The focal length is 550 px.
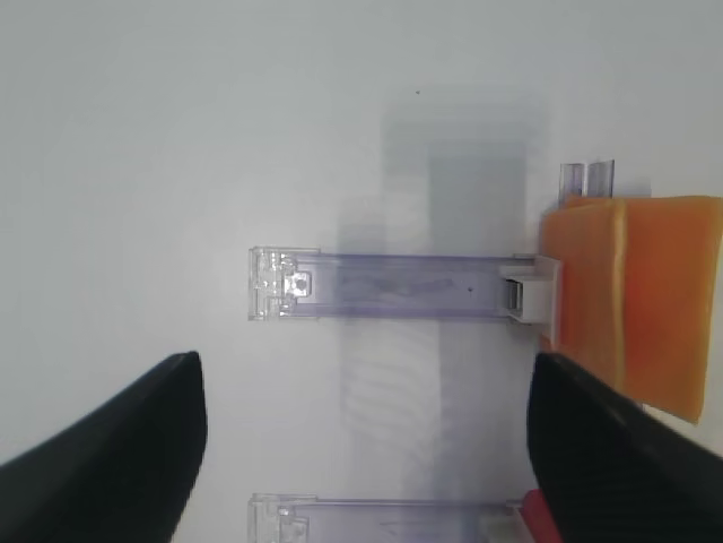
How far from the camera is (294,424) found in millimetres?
306

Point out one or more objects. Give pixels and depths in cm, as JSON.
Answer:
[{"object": "cheese", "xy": [633, 307], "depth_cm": 20.9}]

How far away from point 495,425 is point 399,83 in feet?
0.632

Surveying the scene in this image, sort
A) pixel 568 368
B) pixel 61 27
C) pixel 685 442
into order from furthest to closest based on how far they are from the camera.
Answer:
pixel 61 27 → pixel 568 368 → pixel 685 442

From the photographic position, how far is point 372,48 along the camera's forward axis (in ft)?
0.958

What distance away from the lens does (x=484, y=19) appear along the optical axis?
0.291 meters

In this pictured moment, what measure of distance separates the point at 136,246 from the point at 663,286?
25.1cm

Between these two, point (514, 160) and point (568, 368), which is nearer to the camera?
point (568, 368)

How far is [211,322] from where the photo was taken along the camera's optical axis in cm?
30.2

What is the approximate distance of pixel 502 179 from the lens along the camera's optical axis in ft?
0.972

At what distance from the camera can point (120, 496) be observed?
0.083 metres

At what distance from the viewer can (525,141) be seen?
0.967ft

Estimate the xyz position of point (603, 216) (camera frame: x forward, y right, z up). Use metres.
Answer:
(0.216, 0.093, 0.012)

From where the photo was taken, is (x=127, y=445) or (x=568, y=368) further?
(x=568, y=368)

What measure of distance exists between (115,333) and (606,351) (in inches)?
9.61

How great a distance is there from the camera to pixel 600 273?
21.9cm

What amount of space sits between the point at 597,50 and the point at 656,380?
17.4 centimetres

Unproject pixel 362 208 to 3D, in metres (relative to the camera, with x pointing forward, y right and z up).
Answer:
(0.298, -0.001, 0.020)
